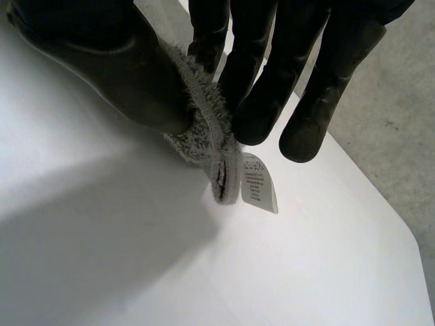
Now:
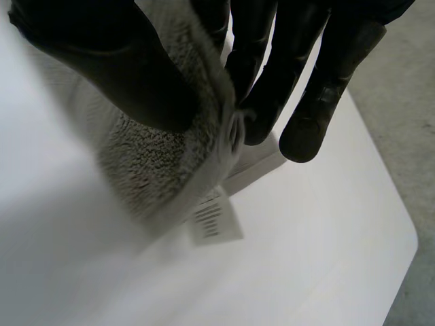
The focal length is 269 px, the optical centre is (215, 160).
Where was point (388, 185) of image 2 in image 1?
[371, 189]
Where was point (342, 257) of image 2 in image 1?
[377, 283]
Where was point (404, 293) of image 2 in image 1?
hidden
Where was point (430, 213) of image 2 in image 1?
[416, 207]
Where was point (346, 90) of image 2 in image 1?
hidden
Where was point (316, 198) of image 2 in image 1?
[330, 223]
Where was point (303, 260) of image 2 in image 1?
[351, 305]
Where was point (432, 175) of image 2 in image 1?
[407, 169]
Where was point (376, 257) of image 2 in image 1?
[399, 270]
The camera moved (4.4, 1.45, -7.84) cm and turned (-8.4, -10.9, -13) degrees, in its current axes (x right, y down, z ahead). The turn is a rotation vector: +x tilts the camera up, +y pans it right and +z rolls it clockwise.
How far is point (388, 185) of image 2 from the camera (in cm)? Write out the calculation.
Match in image 1: (371, 189)
Lens distortion: small
Without the rotation = (371, 189) rotated by (8.4, 10.9, 13) degrees = (437, 196)
Shift in x = 437 − 388 = 49 px
Pixels from centre = 437 − 215 = 222 px
Depth = (focal length × move right − pixels from centre × move ahead) ÷ shift = (269 × 4.4 − 222 × (-7.84)) ÷ 49 = (1183.6 − (-1740.48)) ÷ 49 = 2924.08 ÷ 49 = 59.7 cm
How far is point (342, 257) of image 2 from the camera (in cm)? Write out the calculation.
Match in image 1: (377, 283)
Lens distortion: small
Without the rotation = (377, 283) rotated by (8.4, 10.9, 13) degrees = (410, 291)
Shift in x = 410 − 342 = 68 px
Pixels from centre = 410 − 215 = 195 px
Depth = (focal length × move right − pixels from centre × move ahead) ÷ shift = (269 × 4.4 − 195 × (-7.84)) ÷ 68 = (1183.6 − (-1528.8)) ÷ 68 = 2712.4 ÷ 68 = 39.9 cm
